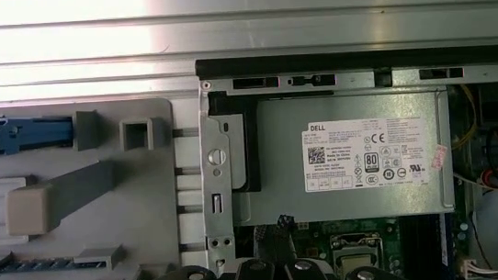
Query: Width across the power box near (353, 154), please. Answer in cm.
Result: 7.6 cm.
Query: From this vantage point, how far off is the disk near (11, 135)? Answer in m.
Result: 0.246 m.
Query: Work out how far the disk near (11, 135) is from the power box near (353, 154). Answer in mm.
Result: 228 mm.
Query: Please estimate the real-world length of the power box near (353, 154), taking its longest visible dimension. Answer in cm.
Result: 11.1 cm.
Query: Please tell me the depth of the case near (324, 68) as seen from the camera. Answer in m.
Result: 0.212 m.
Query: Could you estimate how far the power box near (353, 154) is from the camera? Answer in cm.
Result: 22.3 cm.
